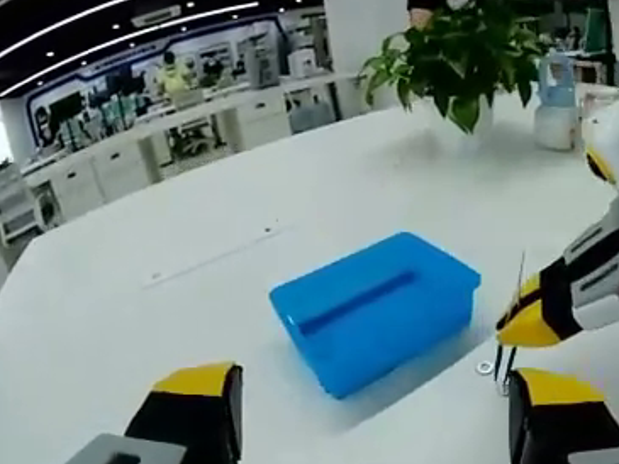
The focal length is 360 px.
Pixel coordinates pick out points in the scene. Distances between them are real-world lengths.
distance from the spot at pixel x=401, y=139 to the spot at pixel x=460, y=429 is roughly 29.3 inches
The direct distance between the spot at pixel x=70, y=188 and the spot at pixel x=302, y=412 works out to 102.3 inches.
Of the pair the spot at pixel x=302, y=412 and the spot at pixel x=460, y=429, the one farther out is the spot at pixel x=302, y=412.
